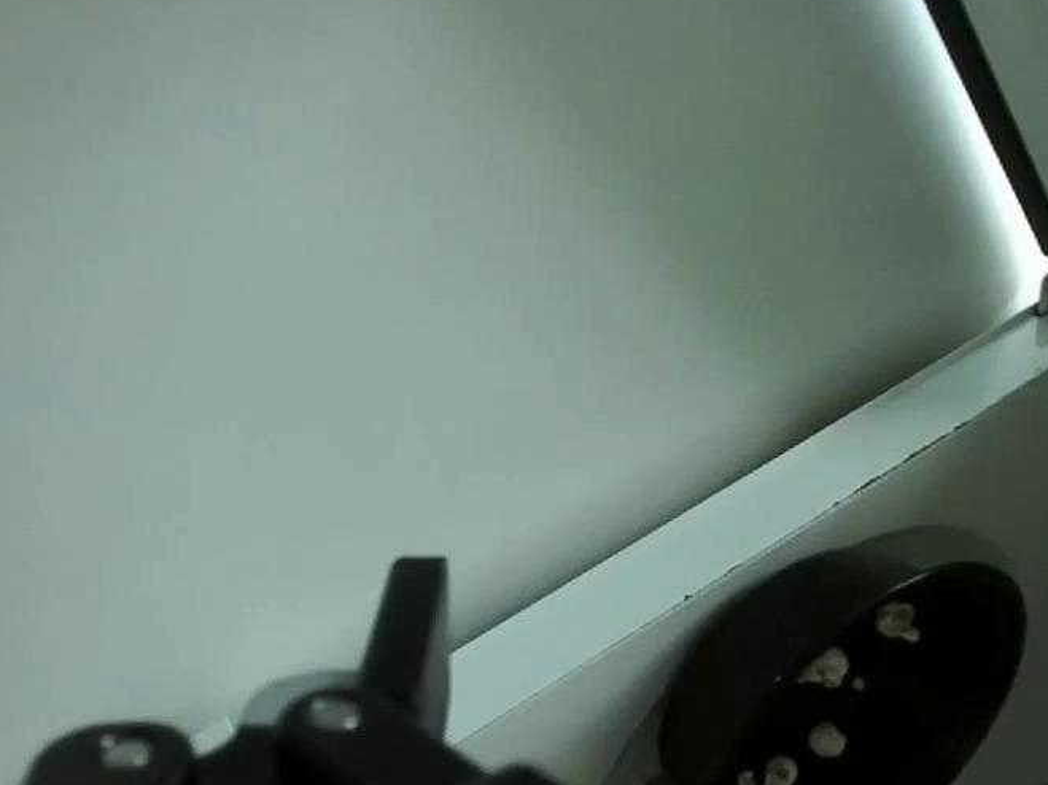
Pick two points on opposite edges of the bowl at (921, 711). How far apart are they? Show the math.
Actual size ≈ 15.9 cm
Edge pixels: (657, 709), (1016, 679)
Apparent size = sqrt((1016 - 657)^2 + (709 - 679)^2) = 360 px
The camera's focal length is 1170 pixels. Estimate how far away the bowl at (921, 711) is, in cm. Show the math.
Distance from the camera = focal length * actual size / apparent size = 1170 * 15.9 / 360 = 51.7 cm
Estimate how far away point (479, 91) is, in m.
0.37
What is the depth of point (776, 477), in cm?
51.4
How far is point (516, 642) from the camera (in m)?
0.47
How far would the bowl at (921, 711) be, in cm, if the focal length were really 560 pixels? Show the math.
Distance from the camera = focal length * actual size / apparent size = 560 * 15.9 / 360 = 24.7 cm
